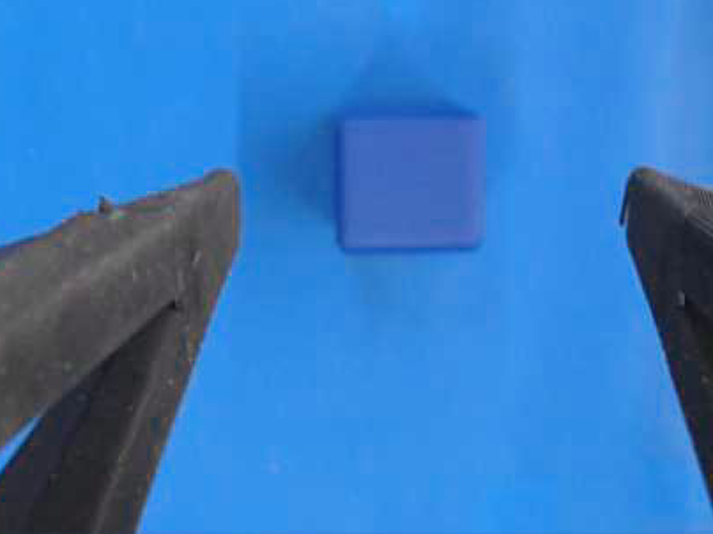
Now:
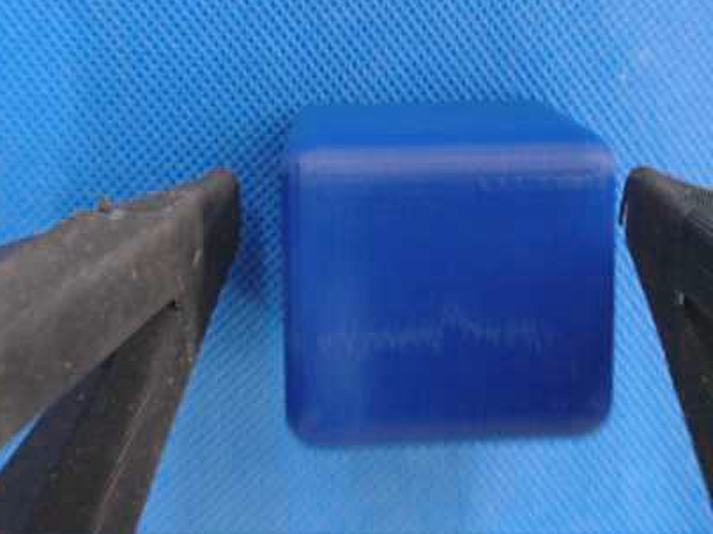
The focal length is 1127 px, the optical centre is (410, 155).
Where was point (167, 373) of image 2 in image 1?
on the gripper
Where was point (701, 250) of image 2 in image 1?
on the gripper
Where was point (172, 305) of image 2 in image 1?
on the gripper
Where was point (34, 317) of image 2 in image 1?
on the gripper
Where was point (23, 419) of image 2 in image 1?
on the gripper
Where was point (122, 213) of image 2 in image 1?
on the gripper
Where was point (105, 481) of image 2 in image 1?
on the gripper
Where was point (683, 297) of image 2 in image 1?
on the gripper
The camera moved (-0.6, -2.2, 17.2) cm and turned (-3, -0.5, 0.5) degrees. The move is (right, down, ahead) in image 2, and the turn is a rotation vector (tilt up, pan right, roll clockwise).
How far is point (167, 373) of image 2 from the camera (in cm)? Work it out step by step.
In image 1: it moves with the camera, so can't triangulate
Depth ≈ 14.2 cm
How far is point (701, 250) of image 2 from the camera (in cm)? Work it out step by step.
In image 1: it moves with the camera, so can't triangulate
Depth ≈ 13.0 cm
